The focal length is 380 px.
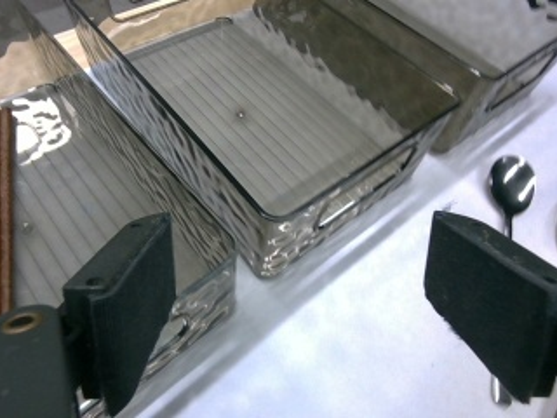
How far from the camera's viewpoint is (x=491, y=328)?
0.077 meters

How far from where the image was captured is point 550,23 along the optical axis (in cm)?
31.7

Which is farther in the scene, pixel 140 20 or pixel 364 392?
pixel 140 20

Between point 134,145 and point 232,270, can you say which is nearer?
point 232,270

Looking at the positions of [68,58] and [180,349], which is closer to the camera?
[180,349]

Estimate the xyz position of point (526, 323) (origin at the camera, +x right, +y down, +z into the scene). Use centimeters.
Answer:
(4.5, 2.1, 6.9)

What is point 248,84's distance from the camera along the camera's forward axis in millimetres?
338

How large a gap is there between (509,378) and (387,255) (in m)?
0.186

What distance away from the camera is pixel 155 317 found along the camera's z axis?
3.40 inches

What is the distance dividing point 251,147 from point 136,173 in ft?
0.295

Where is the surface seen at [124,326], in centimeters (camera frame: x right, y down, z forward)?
(-2.9, 2.2, 7.0)

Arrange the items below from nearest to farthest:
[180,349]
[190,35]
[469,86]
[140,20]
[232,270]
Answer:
[232,270], [180,349], [469,86], [140,20], [190,35]

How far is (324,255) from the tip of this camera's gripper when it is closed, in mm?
143

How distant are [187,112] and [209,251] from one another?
5.97 inches

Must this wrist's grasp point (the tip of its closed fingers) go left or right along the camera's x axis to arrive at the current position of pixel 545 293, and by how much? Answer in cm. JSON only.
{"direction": "right", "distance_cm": 3.8}

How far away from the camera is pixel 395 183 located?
0.271 meters

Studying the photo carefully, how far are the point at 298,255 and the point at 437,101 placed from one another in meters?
0.149

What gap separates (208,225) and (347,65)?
216 millimetres

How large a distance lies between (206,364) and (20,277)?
0.412 ft

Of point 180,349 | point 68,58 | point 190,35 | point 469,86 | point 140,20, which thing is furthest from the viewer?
point 190,35

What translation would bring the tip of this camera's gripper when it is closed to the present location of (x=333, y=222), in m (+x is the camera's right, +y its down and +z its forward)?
(0.026, 0.001, 0.121)

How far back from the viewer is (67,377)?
0.171 feet

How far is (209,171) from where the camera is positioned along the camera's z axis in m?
0.202

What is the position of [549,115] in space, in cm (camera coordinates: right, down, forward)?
(25.0, -8.6, 35.1)

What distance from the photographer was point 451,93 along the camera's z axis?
10.39 inches

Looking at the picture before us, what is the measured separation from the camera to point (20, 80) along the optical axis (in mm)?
305

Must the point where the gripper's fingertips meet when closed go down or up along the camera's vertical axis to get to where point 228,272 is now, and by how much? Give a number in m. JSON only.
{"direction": "down", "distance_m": 0.021}
